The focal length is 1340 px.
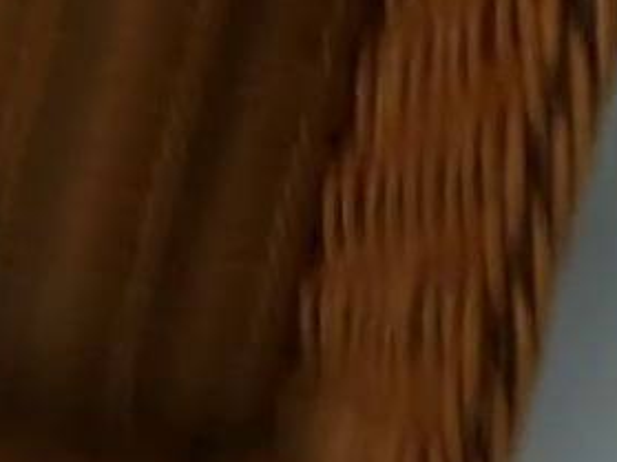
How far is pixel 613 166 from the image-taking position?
0.939 feet

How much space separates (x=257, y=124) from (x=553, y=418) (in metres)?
0.088

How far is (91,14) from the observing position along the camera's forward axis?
0.255 m

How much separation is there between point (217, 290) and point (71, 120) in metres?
0.042

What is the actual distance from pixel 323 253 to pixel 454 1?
0.051 meters

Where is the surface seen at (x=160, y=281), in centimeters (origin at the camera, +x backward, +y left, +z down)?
(-25.2, 2.8, 0.9)

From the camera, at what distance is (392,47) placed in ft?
0.827

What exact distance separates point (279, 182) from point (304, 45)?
2.7 cm

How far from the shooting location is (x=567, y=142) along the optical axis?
0.217 m

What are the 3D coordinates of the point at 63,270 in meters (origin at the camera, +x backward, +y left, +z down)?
(-0.248, 0.046, 0.007)

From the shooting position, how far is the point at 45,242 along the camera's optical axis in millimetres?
248

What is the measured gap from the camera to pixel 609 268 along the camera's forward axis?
0.285 m

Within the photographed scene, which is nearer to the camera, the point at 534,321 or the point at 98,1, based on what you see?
the point at 534,321

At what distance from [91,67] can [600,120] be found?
94 mm

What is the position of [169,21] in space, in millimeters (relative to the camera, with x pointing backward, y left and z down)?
(-257, 26, -39)

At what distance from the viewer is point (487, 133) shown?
22.3cm

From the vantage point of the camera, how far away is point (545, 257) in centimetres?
21.5

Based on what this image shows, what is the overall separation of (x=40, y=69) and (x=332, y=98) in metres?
0.055

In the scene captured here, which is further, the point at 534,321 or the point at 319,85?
the point at 319,85

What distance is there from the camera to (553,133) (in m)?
0.217
